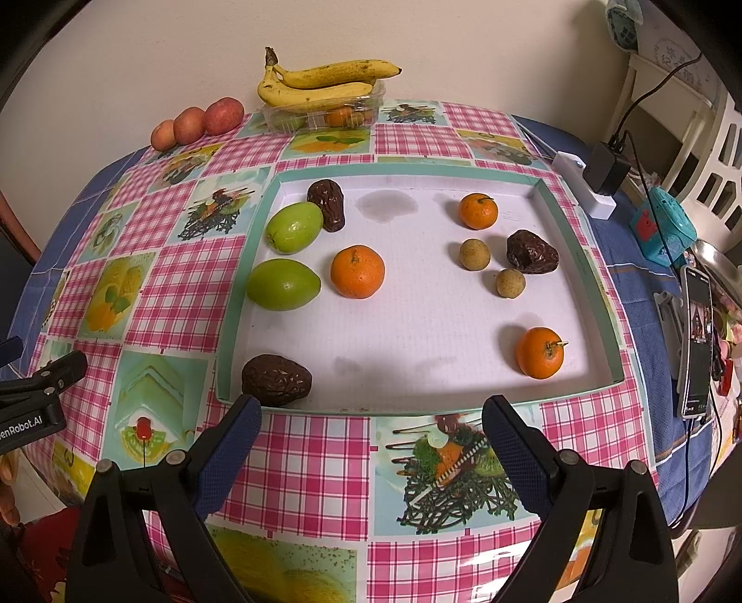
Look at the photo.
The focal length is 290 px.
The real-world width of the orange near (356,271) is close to 0.038 m.
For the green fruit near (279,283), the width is 0.038 m.
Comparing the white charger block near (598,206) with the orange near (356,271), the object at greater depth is the white charger block.
